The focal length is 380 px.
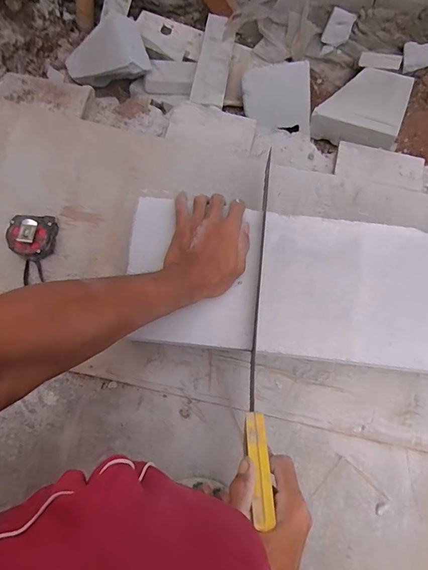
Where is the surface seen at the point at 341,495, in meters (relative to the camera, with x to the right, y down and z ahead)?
(0.176, 0.290, 0.527)

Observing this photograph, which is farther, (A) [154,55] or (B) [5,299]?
(A) [154,55]

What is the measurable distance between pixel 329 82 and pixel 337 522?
936 mm

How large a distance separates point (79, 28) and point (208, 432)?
1.02 meters

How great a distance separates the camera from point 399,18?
86.8cm

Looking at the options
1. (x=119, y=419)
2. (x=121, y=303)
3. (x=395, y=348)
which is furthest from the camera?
(x=119, y=419)

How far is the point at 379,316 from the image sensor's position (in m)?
0.49

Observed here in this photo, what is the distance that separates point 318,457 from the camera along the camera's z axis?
0.54 metres

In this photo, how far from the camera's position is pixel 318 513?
524 millimetres

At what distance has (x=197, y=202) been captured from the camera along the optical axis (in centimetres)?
51.2

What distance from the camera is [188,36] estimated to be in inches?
37.40

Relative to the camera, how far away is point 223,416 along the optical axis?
1.785 ft

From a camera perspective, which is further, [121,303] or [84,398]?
[84,398]

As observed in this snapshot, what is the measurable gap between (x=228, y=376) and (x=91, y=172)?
0.39 meters

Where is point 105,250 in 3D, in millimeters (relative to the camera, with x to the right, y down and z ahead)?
(-167, -53, 589)

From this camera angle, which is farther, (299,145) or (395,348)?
(299,145)

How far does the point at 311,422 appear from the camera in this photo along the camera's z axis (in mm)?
543

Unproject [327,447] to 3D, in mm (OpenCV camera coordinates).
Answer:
(160, 229, 540)

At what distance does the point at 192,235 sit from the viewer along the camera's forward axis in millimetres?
484

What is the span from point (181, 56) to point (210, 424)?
0.82m

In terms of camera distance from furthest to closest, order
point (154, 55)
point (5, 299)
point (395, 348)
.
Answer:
point (154, 55) → point (395, 348) → point (5, 299)

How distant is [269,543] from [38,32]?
110.4 cm

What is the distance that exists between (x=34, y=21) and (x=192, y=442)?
990 millimetres
